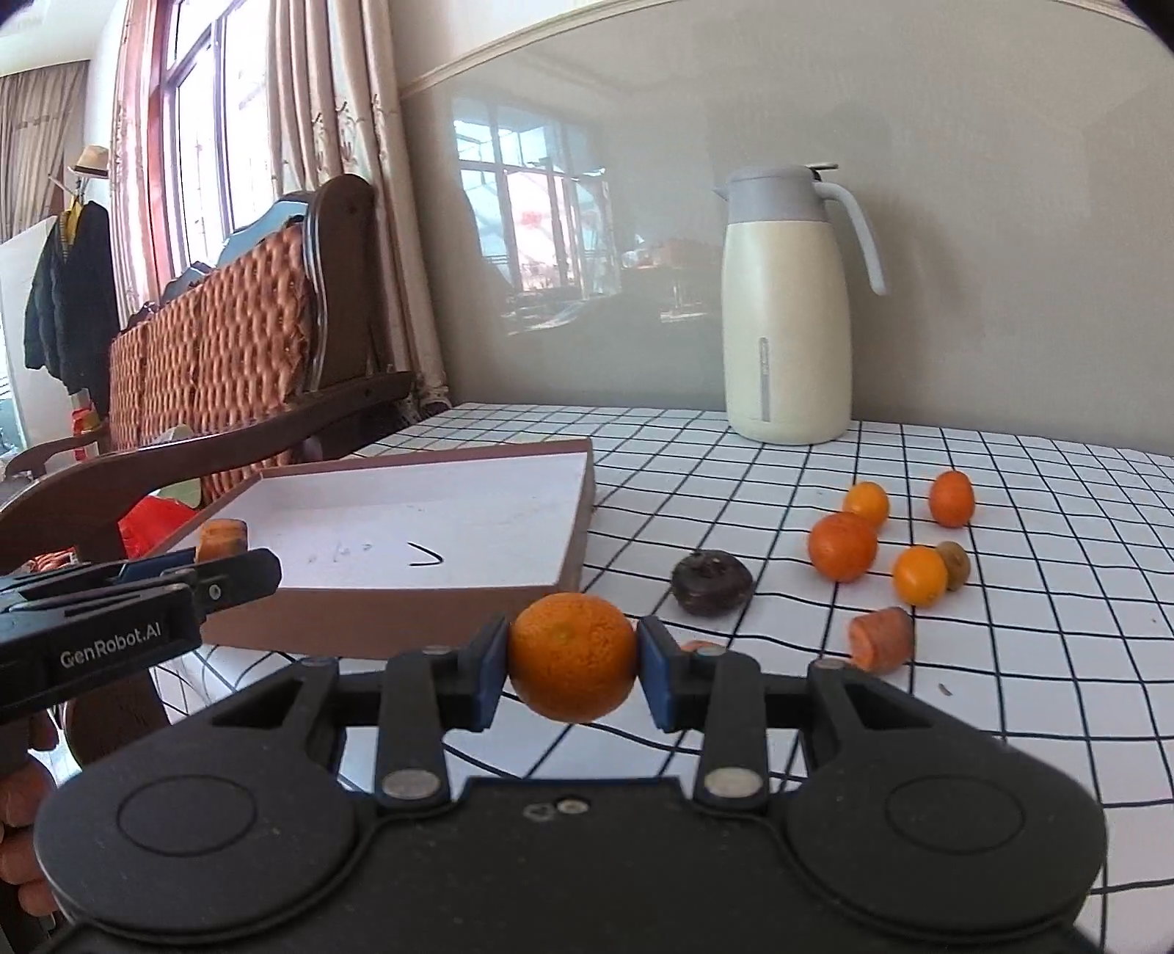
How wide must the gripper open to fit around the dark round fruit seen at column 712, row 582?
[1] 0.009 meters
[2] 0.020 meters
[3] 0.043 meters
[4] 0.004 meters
[3] 0.043 meters
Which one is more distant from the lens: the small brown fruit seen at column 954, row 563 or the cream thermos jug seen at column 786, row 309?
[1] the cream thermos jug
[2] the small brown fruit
[1] the cream thermos jug
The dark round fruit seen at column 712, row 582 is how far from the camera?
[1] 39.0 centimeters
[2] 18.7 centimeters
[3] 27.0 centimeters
[3] 27.0 centimeters
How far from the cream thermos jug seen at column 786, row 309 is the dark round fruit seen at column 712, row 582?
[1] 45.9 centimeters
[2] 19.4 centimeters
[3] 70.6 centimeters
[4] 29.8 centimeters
[4] 29.8 centimeters
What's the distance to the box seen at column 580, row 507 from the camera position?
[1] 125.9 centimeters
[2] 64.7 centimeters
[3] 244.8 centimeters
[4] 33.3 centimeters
[4] 33.3 centimeters
